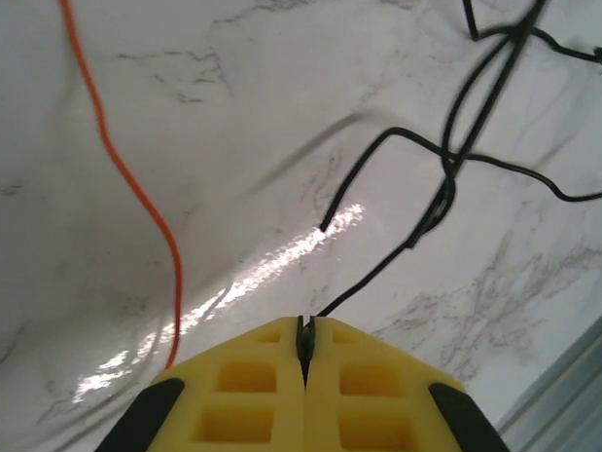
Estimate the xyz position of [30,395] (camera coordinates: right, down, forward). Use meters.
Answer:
(-0.075, 0.047, 0.105)

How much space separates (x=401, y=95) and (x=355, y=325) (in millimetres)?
88

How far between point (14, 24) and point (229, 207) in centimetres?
6.8

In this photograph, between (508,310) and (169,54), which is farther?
(508,310)

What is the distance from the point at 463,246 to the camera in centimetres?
16.6

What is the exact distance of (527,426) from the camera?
0.218 meters

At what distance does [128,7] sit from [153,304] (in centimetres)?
8.2

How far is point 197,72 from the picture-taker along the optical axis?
107mm

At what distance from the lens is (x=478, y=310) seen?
0.179 meters

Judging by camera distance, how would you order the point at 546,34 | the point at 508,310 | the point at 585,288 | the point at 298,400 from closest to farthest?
the point at 298,400, the point at 546,34, the point at 508,310, the point at 585,288

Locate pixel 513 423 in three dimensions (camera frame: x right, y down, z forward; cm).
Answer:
(11.9, 11.0, 21.1)

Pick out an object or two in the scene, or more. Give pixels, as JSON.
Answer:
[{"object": "black cable", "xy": [433, 212]}]

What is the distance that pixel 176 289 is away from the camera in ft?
0.382

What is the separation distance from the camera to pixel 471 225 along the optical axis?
0.544ft

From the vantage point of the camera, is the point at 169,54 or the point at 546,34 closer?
the point at 169,54

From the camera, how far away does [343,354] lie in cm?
7.4

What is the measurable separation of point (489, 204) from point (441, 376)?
0.402ft

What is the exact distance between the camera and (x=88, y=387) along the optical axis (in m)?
0.111
